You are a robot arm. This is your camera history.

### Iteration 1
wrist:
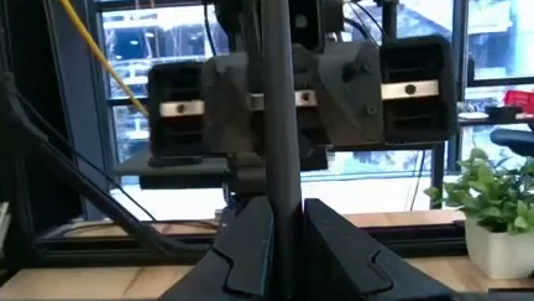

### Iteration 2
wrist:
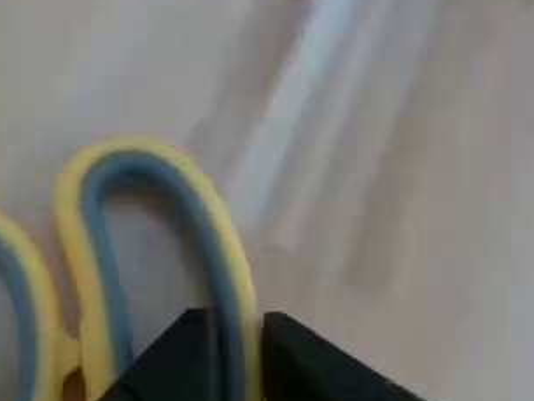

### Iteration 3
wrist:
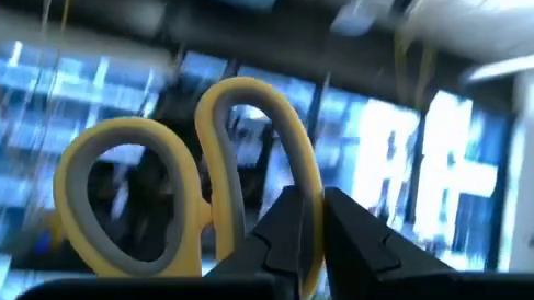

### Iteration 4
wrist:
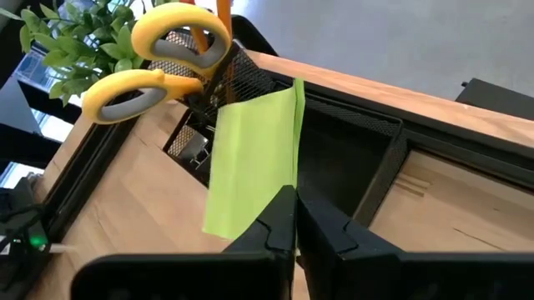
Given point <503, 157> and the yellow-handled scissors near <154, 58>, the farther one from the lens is point <503, 157>.
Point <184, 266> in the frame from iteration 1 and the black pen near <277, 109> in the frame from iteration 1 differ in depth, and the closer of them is the black pen near <277, 109> in the frame from iteration 1.
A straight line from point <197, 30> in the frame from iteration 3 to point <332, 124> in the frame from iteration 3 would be 1.6 meters long.
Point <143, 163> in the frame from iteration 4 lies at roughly 0.4 meters from the camera.
